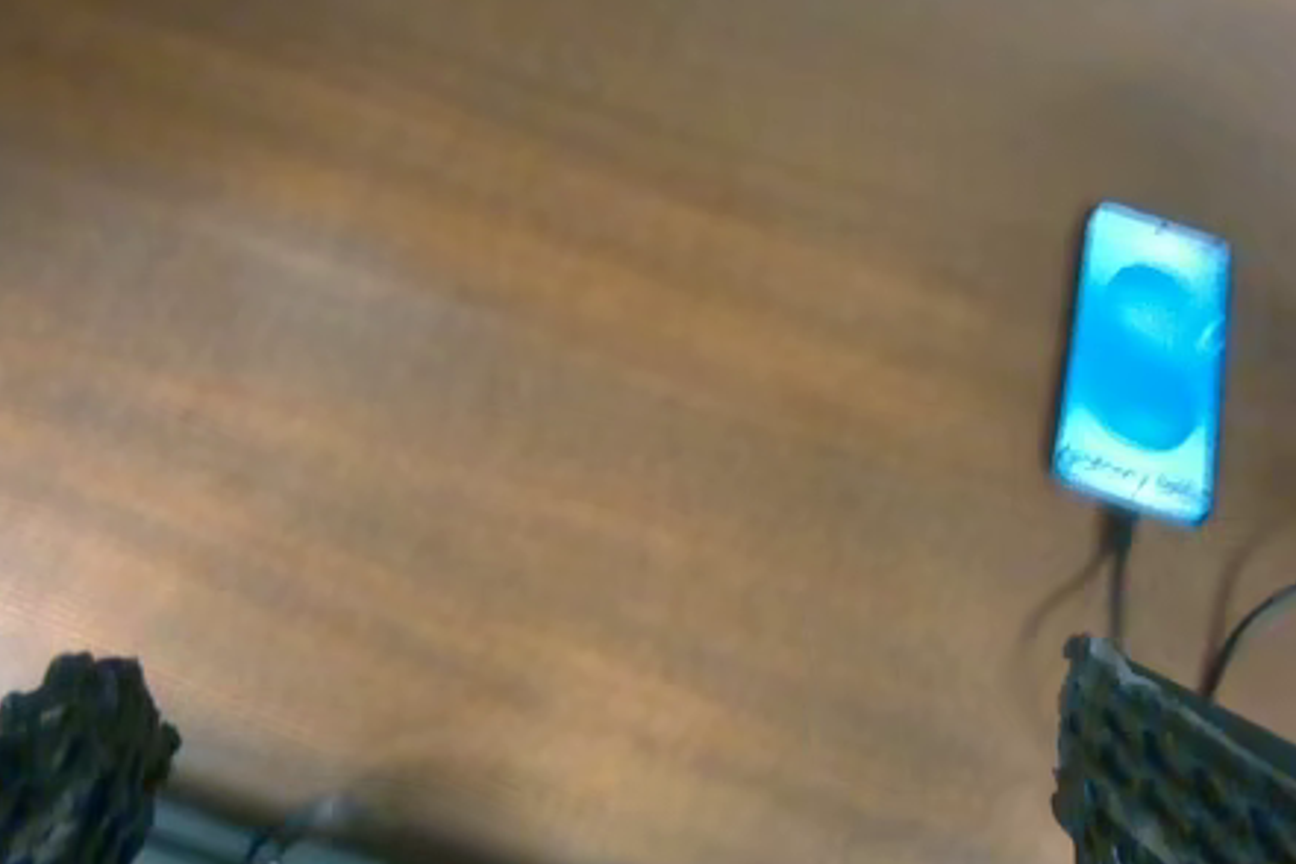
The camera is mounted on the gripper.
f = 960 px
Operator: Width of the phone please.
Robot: About 7.7 centimetres
